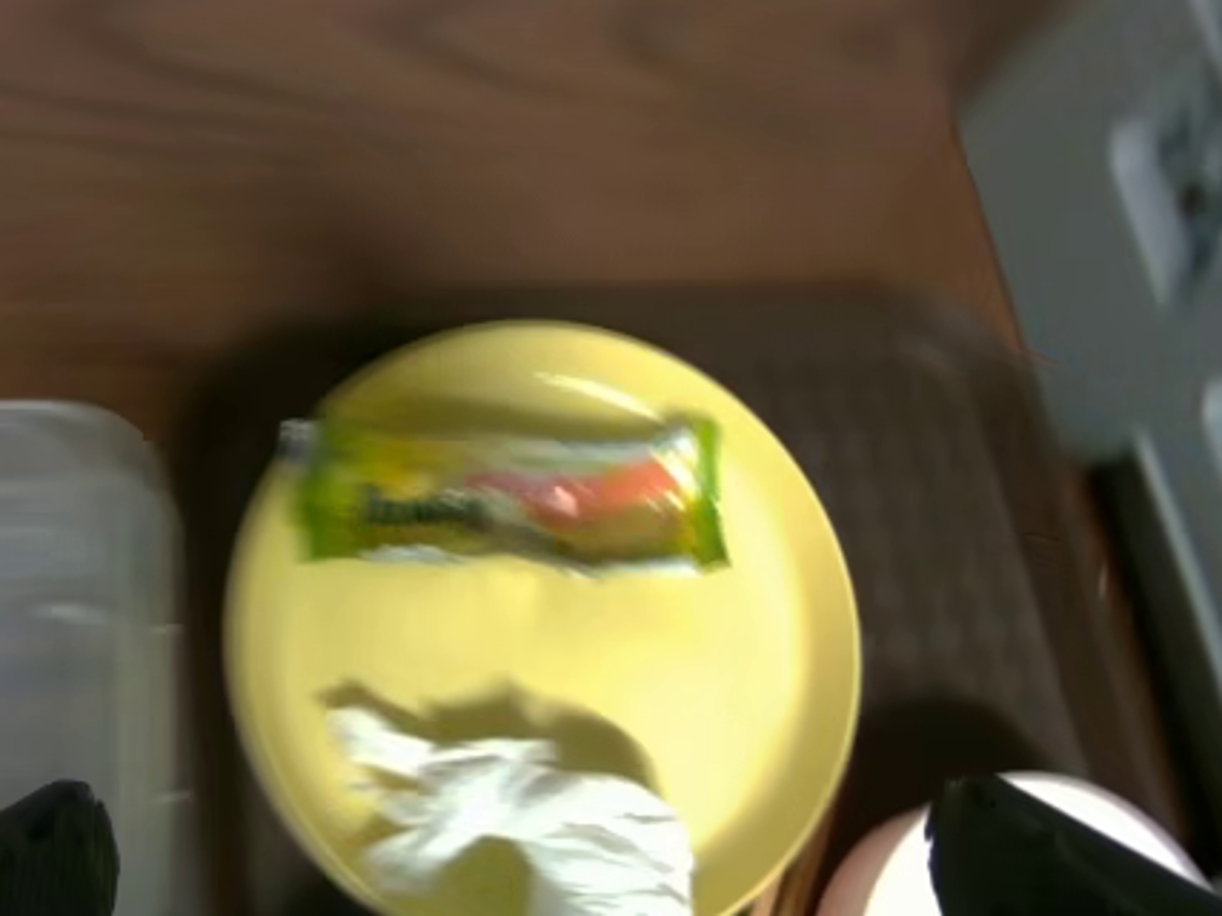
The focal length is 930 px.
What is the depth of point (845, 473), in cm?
32.9
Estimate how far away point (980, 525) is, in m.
0.333
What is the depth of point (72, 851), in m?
0.090
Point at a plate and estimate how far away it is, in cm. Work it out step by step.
Location: (676, 674)
Edges: (229, 686), (848, 589)
Apparent span = √((848 − 229)² + (686 − 589)²) = 627 px
Actual span ≈ 18.7 cm
Depth = focal length × actual span / apparent span = 930 × 18.7 / 627 = 27.7 cm
